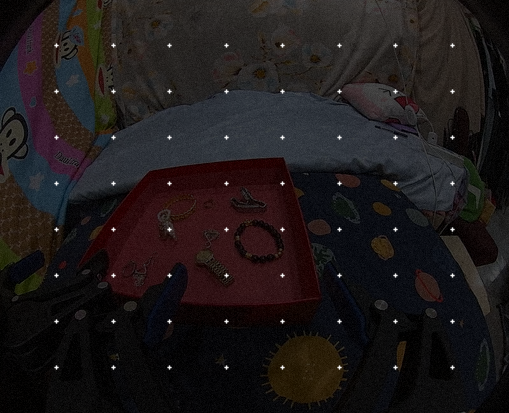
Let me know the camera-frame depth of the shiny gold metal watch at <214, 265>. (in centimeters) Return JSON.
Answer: {"estimate_cm": 19.4}
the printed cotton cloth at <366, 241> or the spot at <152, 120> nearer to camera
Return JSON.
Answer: {"estimate": "printed cotton cloth at <366, 241>"}
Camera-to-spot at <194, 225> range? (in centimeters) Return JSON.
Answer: {"estimate_cm": 26.5}
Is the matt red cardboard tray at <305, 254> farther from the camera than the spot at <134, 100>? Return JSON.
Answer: {"estimate": false}
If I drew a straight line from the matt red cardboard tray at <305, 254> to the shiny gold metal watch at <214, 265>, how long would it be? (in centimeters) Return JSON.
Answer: {"estimate_cm": 9.2}
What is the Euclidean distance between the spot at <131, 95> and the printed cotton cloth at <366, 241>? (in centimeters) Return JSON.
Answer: {"estimate_cm": 125.1}
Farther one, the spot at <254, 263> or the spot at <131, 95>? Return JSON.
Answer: {"estimate": "spot at <131, 95>"}
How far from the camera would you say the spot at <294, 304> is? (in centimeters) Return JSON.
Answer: {"estimate_cm": 12.0}
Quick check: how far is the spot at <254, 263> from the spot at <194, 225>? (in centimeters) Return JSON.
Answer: {"estimate_cm": 10.8}
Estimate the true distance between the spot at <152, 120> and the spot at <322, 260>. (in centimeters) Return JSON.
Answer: {"estimate_cm": 93.1}
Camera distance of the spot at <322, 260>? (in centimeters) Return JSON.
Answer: {"estimate_cm": 20.2}
